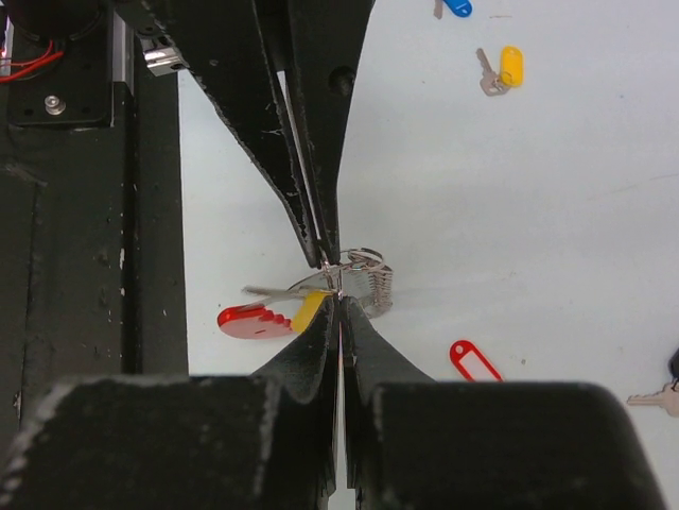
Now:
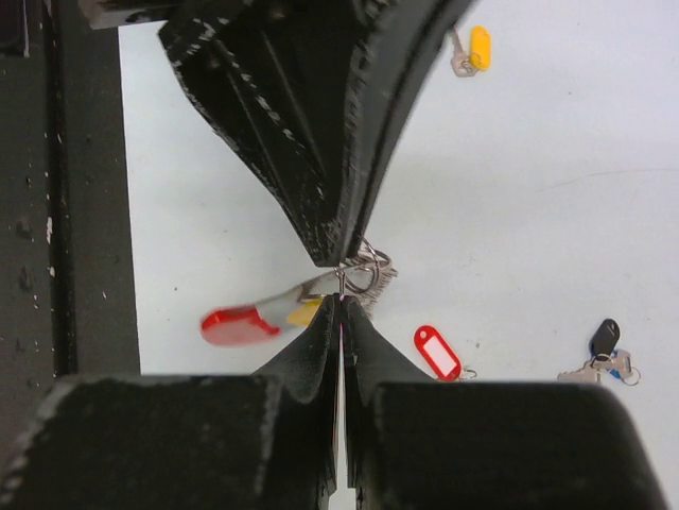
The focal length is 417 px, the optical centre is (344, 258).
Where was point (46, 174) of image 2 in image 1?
[121, 215]
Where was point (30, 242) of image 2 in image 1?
[107, 269]
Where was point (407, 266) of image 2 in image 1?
[440, 279]
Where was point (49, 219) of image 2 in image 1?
[122, 250]
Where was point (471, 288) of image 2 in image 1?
[513, 302]
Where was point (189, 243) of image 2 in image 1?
[231, 266]
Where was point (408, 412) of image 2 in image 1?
on the gripper
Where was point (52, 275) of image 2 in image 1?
[122, 295]
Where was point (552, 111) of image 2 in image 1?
[600, 116]
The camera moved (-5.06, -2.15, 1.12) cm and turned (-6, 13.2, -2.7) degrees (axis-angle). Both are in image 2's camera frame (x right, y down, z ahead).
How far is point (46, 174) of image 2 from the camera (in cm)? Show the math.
In image 1: (121, 215)
Lens distortion: small
Without the rotation = (121, 215) rotated by (6, -13.2, 2.7) degrees = (-25, 143)
Disparity in x = -25 - 46 = -71 px
Pixels from centre = -25 - 344 = -369 px
Depth = (focal length * move right - pixels from centre * move ahead) / disparity = (417 * (-5.06) - (-369) * 1.12) / (-71) = (-2110.02 - (-413.28)) / (-71) = -1696.74 / (-71) = 23.9 cm
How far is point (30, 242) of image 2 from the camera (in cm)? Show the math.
In image 1: (107, 269)
Lens distortion: small
Without the rotation = (107, 269) rotated by (6, -13.2, 2.7) degrees = (-43, 207)
Disparity in x = -43 - 30 = -73 px
Pixels from centre = -43 - 344 = -387 px
Depth = (focal length * move right - pixels from centre * move ahead) / disparity = (417 * (-5.06) - (-387) * 1.12) / (-73) = (-2110.02 - (-433.44)) / (-73) = -1676.58 / (-73) = 23.0 cm
